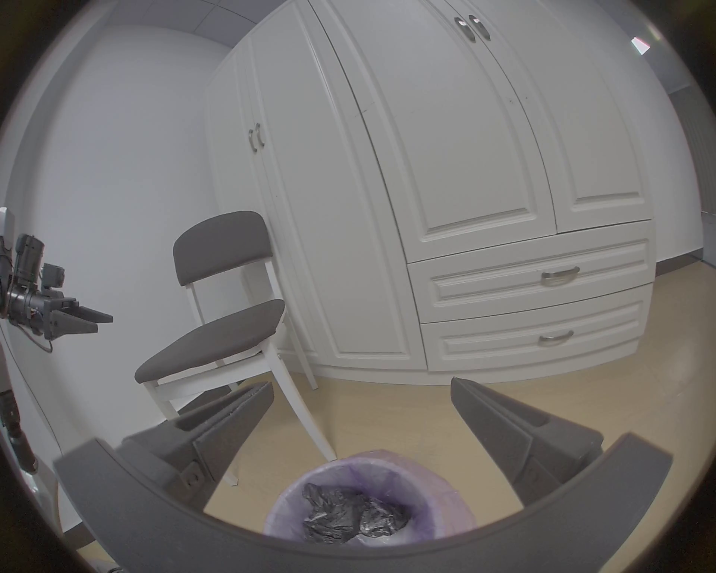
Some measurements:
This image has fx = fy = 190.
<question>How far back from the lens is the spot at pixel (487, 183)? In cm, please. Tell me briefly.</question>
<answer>Relative to the camera, the spot at pixel (487, 183) sits at a depth of 36.7 cm.</answer>
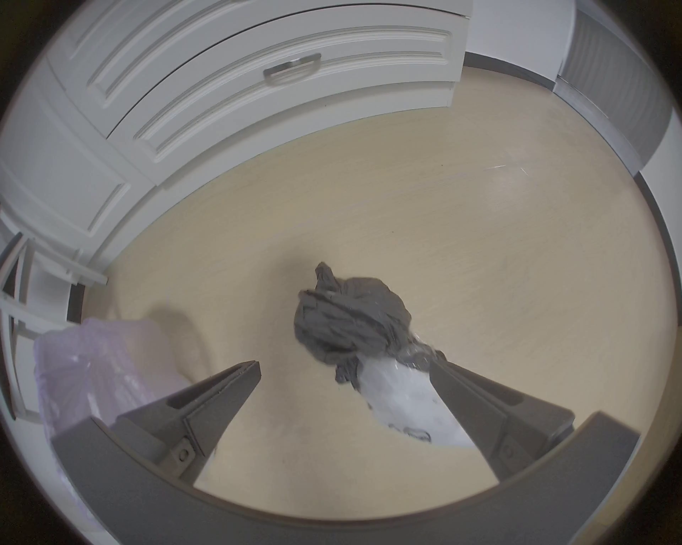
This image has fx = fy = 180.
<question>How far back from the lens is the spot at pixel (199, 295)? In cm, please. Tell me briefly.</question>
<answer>Relative to the camera, the spot at pixel (199, 295) sits at a depth of 27.6 cm.</answer>
